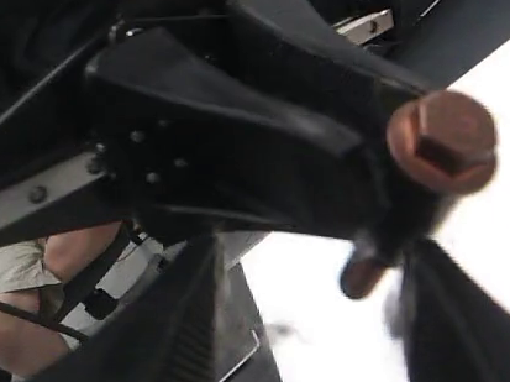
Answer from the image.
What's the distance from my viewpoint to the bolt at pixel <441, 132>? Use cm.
About 10.4cm.
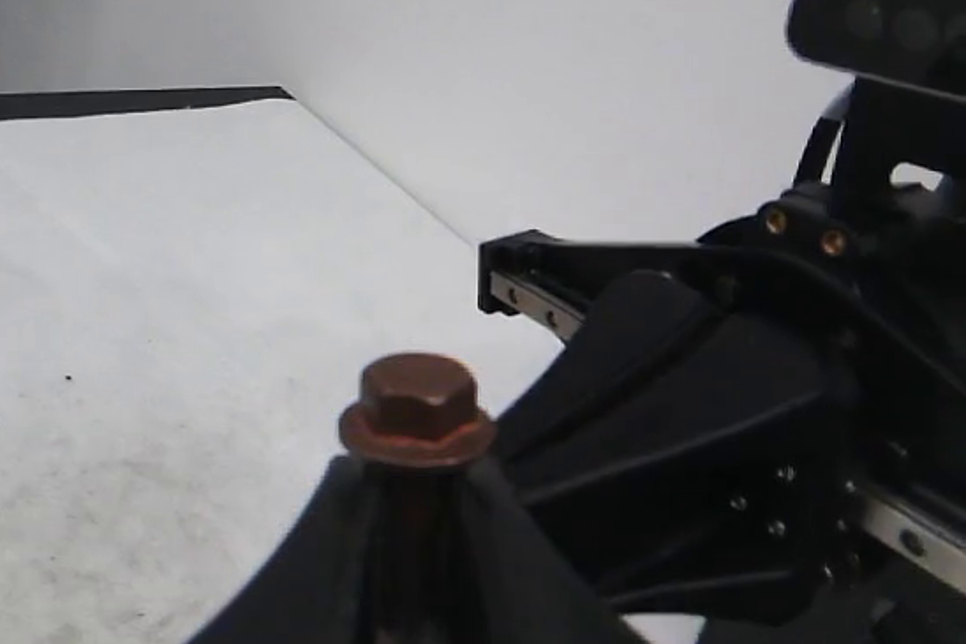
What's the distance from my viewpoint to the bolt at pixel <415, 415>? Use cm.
About 10.6cm.
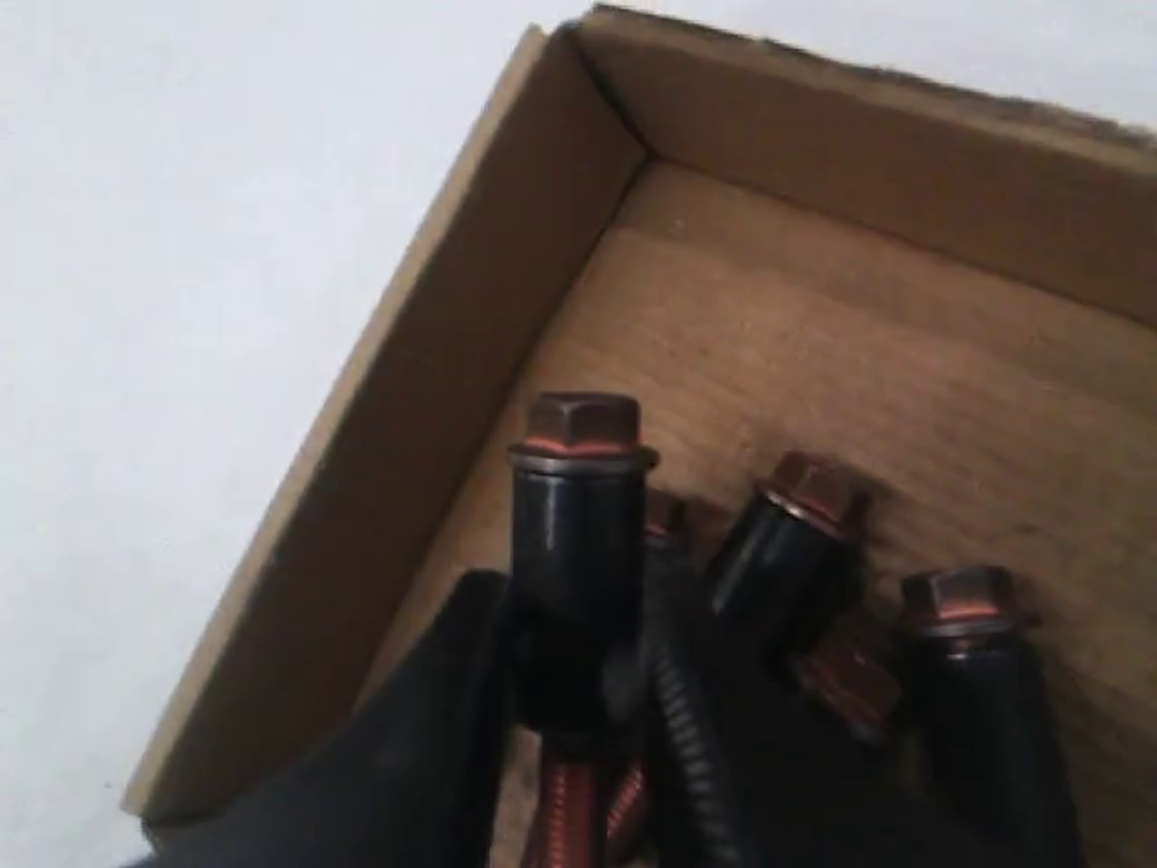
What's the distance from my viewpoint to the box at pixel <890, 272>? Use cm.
About 15.8cm.
